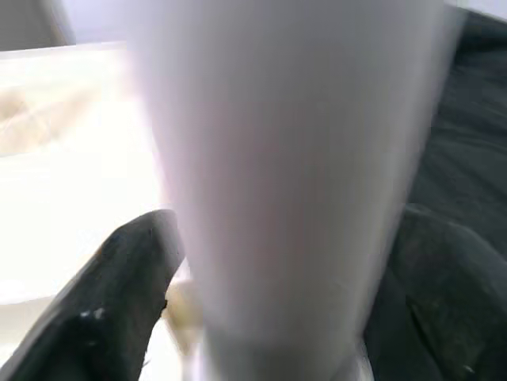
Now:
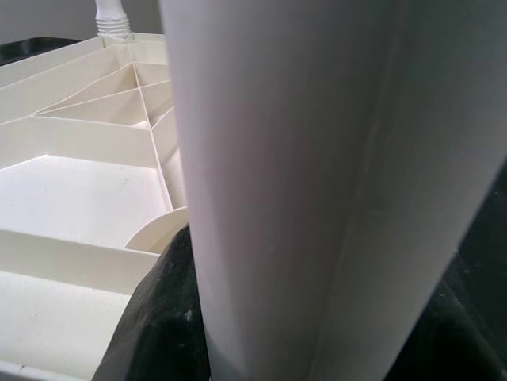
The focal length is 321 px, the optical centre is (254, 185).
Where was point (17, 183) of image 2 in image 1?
out of view
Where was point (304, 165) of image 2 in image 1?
[286, 154]
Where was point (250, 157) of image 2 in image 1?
[235, 161]
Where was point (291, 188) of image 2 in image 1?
[278, 178]
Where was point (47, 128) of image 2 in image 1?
out of view
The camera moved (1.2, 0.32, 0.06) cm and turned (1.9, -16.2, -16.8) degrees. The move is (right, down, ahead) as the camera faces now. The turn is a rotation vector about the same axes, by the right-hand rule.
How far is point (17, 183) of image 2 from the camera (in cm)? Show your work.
Match in image 1: out of view, so can't triangulate
Estimated depth ≈ 22.2 cm
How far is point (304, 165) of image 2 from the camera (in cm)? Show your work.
Match in image 1: (286, 154)
Lens distortion: small
With the camera's turn undone = (286, 154) rotated by (-1.9, 16.2, 16.8) degrees = (388, 188)
Parallax in x = 388 − 304 = 84 px
Pixels from centre = 388 − 254 = 134 px
Depth = (focal length × move right − pixels from centre × move ahead) / parallax = (321 × 1.2 − 134 × 0.06) / 84 = (385.2 − 8.04) / 84 = 377.16 / 84 = 4.5 cm
